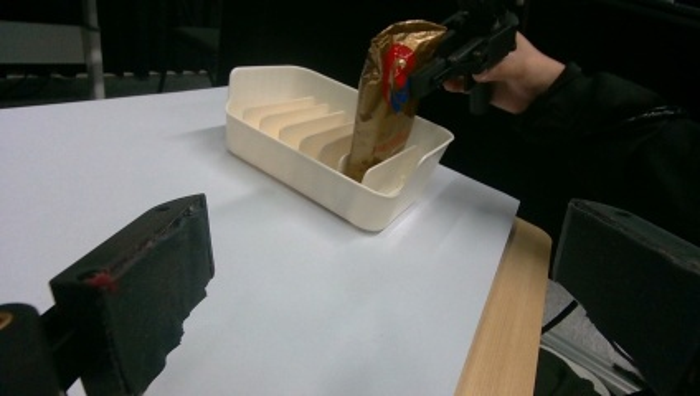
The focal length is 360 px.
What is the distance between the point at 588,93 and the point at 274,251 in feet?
1.14

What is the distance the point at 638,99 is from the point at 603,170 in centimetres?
7.3

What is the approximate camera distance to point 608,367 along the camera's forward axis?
3.842 ft

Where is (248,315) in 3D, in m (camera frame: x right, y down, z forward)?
(-0.068, 0.079, 0.240)

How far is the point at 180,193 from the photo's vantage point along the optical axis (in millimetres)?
331

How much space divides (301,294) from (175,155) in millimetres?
223

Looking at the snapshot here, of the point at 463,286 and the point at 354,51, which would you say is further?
the point at 354,51

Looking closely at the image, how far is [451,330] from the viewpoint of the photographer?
10.96 inches

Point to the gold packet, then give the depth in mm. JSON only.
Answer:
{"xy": [388, 99], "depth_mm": 328}

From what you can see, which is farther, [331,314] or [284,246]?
[284,246]

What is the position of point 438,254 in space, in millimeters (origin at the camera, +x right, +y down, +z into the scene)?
(88, 57, 359)

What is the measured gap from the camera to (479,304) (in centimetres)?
31.4

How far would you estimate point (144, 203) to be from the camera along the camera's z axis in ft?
1.00

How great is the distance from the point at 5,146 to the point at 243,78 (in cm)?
22.7

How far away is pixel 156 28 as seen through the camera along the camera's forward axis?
2209 mm

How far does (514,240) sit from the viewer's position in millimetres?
457

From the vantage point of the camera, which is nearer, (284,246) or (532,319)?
(284,246)

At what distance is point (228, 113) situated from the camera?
38.7cm
